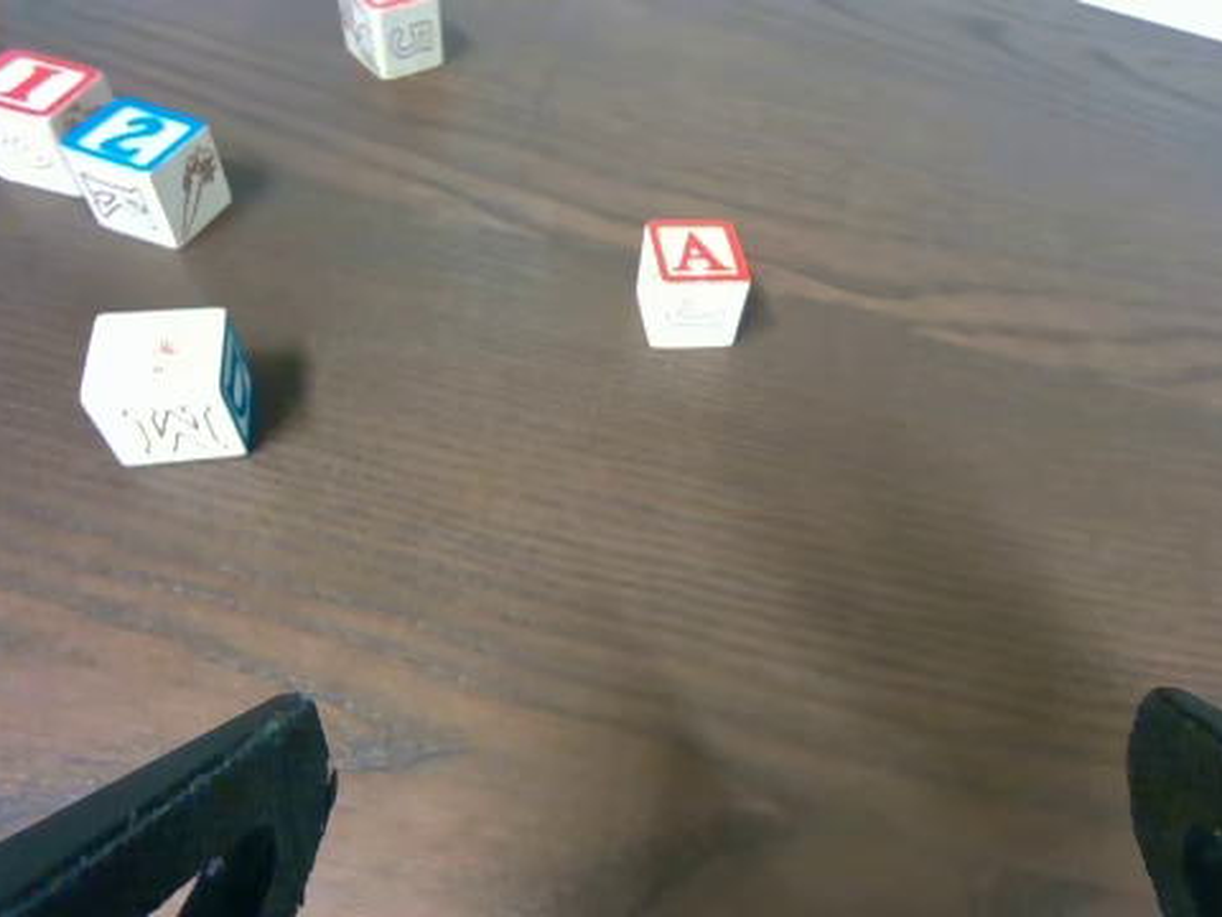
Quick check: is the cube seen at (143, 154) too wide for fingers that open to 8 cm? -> Nope
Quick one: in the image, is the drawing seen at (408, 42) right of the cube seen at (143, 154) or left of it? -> Right
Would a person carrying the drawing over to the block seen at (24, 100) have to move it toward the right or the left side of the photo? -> Left
